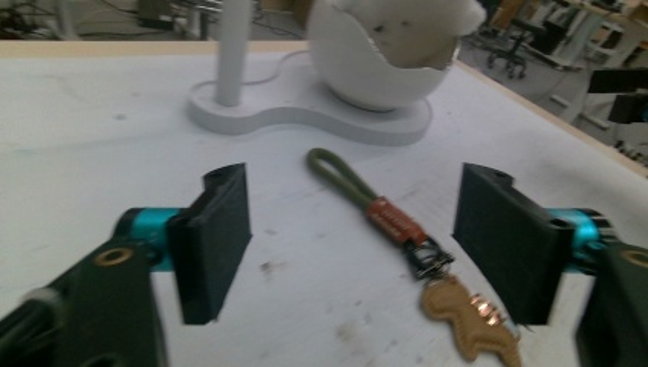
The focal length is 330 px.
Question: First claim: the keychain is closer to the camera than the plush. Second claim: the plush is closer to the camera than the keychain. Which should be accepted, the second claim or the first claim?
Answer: the first claim

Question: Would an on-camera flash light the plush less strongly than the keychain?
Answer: yes

